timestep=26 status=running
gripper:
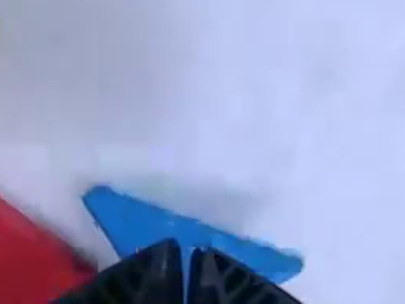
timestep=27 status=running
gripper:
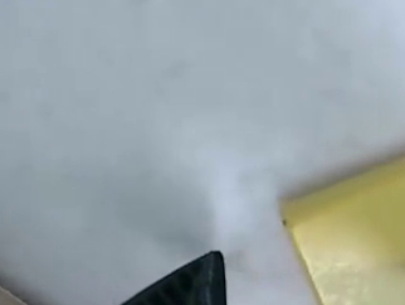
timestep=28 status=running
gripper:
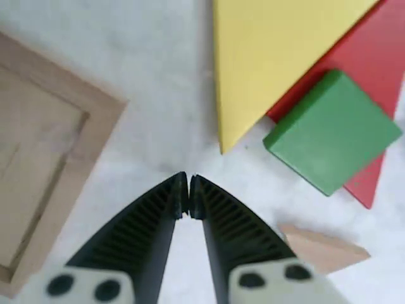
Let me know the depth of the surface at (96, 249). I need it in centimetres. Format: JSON {"result_cm": 9}
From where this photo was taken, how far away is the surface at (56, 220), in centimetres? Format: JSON {"result_cm": 15}
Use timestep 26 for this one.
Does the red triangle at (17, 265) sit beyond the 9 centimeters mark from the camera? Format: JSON {"result": true}
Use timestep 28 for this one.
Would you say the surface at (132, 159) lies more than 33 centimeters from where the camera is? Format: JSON {"result": false}
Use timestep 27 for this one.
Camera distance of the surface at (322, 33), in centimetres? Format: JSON {"result_cm": 12}
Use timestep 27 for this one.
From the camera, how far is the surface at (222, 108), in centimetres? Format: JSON {"result_cm": 13}
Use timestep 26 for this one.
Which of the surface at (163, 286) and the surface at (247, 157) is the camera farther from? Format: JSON {"result": "surface at (247, 157)"}
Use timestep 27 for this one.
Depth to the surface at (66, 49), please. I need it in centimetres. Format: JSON {"result_cm": 13}
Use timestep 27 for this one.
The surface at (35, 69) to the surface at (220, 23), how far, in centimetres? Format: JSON {"result_cm": 4}
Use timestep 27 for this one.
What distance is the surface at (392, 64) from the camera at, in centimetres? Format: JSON {"result_cm": 13}
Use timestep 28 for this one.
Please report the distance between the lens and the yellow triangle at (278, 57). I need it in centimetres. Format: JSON {"result_cm": 12}
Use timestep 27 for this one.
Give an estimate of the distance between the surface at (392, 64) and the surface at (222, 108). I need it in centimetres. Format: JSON {"result_cm": 4}
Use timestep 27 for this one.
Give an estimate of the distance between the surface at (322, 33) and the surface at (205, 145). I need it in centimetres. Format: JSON {"result_cm": 4}
